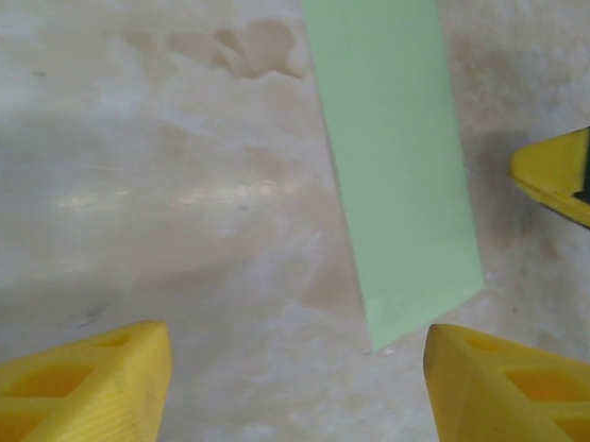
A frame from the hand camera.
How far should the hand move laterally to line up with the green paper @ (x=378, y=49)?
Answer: right 4.3 cm
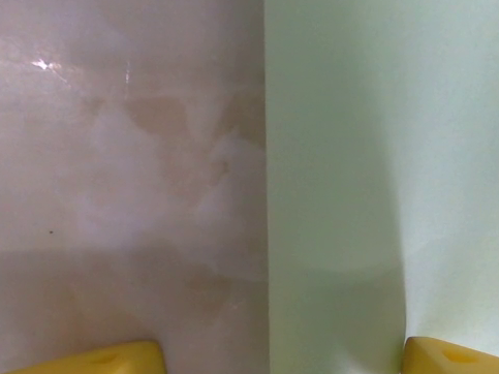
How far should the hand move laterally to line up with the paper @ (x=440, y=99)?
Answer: right 3.4 cm
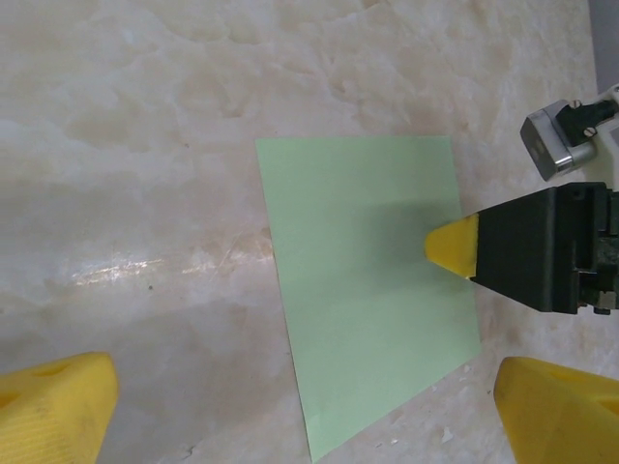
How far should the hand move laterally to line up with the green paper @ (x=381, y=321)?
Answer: right 5.4 cm
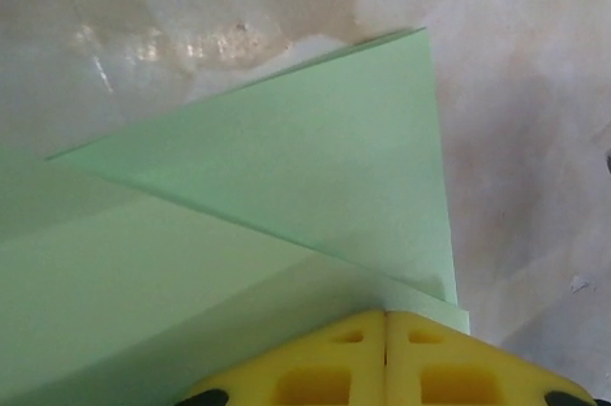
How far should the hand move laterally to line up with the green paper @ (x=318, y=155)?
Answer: left 1.0 cm
